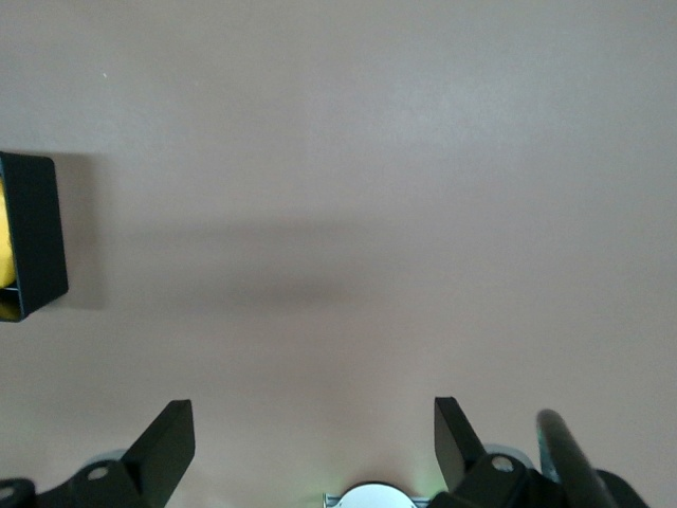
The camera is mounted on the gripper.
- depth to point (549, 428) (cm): 12.2
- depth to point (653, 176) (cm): 55.9
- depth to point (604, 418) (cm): 64.4
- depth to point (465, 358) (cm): 64.2
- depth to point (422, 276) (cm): 61.9
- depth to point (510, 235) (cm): 59.4
